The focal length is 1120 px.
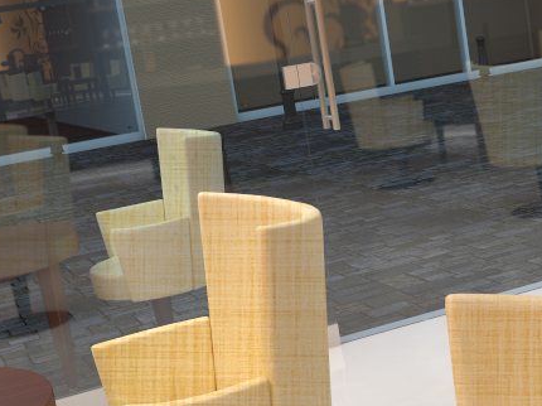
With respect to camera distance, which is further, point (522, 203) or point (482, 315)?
point (522, 203)

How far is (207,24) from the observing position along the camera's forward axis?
4.62 metres

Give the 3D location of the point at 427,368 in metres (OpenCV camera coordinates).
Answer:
(0.63, 0.66, 4.44)

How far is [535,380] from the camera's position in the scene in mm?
1604

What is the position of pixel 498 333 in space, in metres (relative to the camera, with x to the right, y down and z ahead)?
(0.33, 0.19, 1.62)

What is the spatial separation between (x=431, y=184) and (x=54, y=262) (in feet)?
5.54

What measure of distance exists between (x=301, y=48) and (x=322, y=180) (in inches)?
22.7

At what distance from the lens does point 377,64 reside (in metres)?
4.89

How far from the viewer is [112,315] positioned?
4.61 m

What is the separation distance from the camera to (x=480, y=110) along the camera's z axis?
5.09m

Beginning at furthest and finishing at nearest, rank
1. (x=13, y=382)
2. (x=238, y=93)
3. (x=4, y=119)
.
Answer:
(x=238, y=93)
(x=4, y=119)
(x=13, y=382)

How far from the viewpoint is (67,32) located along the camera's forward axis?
14.6ft

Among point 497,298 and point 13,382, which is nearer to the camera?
point 497,298

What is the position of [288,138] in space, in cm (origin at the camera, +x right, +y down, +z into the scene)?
(7, -28, 478)

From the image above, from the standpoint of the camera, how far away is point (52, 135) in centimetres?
446

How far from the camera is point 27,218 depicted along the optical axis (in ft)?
14.6

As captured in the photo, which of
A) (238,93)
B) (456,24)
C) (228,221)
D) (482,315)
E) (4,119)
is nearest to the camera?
(482,315)

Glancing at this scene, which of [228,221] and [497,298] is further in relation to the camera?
[228,221]

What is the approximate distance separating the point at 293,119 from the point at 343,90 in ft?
0.87

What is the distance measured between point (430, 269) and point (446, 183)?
400 millimetres

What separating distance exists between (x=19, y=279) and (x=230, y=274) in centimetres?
164

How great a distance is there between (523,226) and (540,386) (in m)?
3.72

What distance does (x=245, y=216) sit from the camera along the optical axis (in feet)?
9.97
